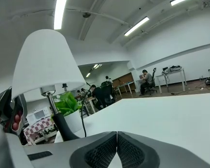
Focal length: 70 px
What's the z-distance of the white pot at (72, 120) from the camera in millimetres? Format: JSON
=> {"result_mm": 338}
Figure out whether the metal stem at (51, 101) or the spot at (178, 85) is nearer the camera. Format: JSON
=> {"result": "metal stem at (51, 101)"}
Along the viewing direction, how far away is the spot at (173, 106) in millimetres? Format: JSON
=> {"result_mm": 230}
How much distance separates the camera from the spot at (158, 138) in millimetres? Format: JSON
=> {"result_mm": 130}
